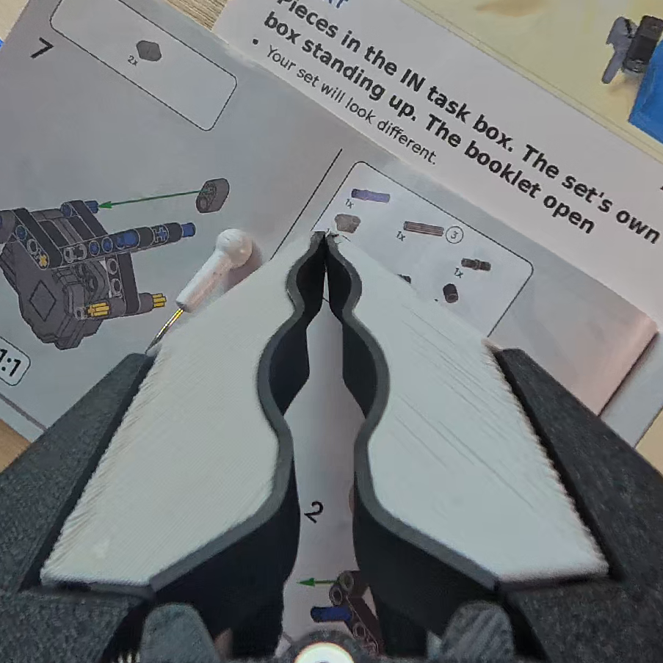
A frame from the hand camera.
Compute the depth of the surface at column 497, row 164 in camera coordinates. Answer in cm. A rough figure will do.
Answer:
15 cm.
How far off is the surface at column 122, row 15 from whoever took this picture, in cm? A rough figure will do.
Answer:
16 cm.
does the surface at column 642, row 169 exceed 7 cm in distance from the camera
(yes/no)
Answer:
Yes.
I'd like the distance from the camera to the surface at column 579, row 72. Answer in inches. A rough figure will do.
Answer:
6 in.
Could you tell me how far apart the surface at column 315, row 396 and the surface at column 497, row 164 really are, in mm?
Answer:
78 mm.
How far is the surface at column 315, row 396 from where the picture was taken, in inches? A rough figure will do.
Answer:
6 in.
